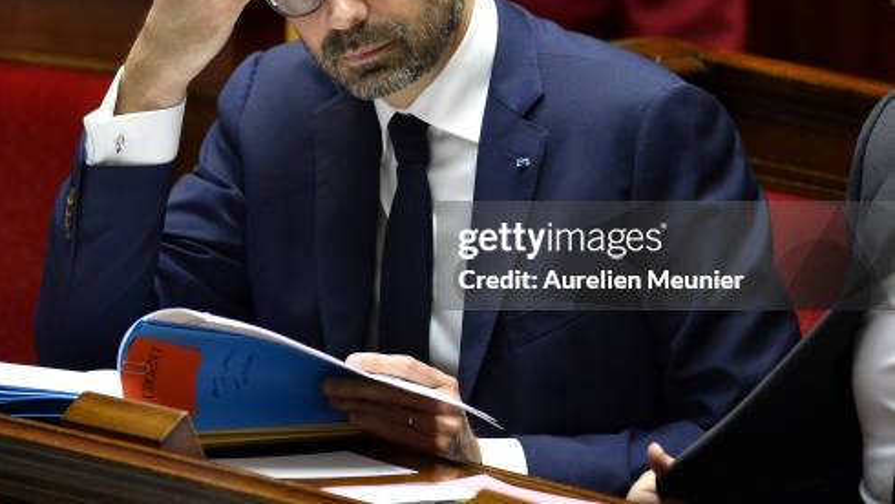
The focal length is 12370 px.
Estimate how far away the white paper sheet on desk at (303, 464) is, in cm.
883.8
